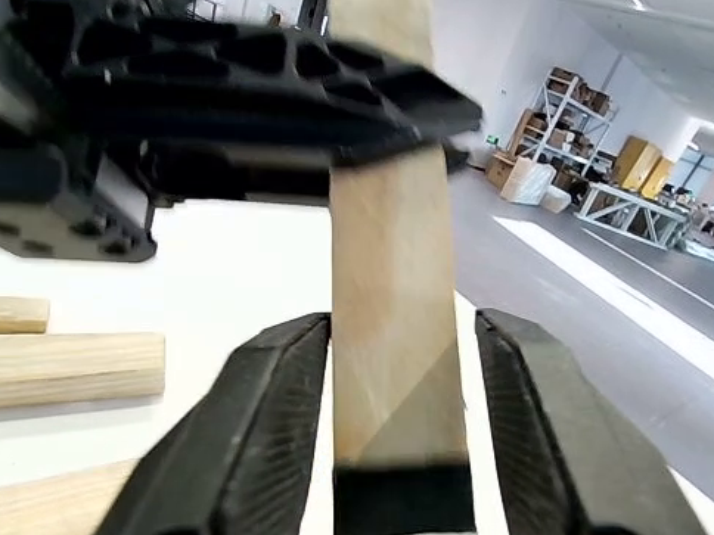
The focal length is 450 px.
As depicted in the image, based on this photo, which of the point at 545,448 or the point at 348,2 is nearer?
the point at 545,448

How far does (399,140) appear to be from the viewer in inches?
4.08

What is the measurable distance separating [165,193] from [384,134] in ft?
0.207

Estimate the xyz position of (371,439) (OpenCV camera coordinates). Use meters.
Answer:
(0.003, 0.035, 0.090)

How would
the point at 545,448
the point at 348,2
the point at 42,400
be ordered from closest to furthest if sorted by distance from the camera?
the point at 545,448 → the point at 348,2 → the point at 42,400

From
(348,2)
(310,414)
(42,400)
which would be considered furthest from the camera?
(42,400)

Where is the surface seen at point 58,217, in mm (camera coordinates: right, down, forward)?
(-58, -10, 95)

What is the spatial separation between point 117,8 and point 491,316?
0.103m

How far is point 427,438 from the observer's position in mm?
90

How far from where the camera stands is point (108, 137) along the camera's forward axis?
0.099 m

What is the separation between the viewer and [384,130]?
102 mm

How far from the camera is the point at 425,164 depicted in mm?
105

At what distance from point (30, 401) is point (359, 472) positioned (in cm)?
23.0

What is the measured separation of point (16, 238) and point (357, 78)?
0.266 ft

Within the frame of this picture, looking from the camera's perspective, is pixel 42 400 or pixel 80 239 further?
pixel 42 400

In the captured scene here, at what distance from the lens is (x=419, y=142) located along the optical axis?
10.5cm

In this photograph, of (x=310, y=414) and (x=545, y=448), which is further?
(x=310, y=414)

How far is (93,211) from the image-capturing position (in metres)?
0.101

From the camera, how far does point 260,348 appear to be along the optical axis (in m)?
0.080

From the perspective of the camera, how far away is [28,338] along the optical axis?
0.259m

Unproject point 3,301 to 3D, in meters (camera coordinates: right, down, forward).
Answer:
(-0.212, 0.021, 0.289)
